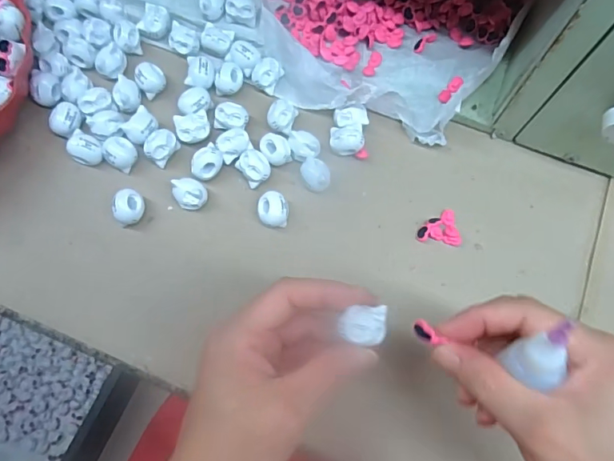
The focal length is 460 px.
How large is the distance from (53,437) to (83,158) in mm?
816

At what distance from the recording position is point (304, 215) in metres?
0.351

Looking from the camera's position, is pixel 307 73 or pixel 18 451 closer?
pixel 307 73

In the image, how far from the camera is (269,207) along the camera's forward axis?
333 mm

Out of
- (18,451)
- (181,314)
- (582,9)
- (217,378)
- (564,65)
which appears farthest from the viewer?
(18,451)

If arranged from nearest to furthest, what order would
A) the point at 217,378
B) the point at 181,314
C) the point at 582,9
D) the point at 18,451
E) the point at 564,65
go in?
1. the point at 217,378
2. the point at 582,9
3. the point at 564,65
4. the point at 181,314
5. the point at 18,451

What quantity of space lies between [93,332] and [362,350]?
0.195 meters

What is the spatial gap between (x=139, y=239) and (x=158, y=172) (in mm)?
56

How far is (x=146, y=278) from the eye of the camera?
337 mm

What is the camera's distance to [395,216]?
1.157 ft

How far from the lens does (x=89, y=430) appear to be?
31.94 inches

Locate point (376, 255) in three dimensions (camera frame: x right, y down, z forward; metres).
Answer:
(0.052, 0.019, 0.346)

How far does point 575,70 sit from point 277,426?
274mm

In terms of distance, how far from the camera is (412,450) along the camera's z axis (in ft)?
1.019

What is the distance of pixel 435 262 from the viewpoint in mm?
345

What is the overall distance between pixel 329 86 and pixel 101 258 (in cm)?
21.3

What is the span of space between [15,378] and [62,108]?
0.827 metres

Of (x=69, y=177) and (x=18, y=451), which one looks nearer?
(x=69, y=177)

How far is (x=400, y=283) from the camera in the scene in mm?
341

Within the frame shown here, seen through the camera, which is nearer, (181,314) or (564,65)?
(564,65)

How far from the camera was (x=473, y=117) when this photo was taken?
0.368 meters

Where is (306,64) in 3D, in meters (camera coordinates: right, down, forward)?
(0.000, -0.129, 0.360)

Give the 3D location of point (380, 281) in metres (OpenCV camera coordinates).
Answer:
(0.054, 0.037, 0.341)
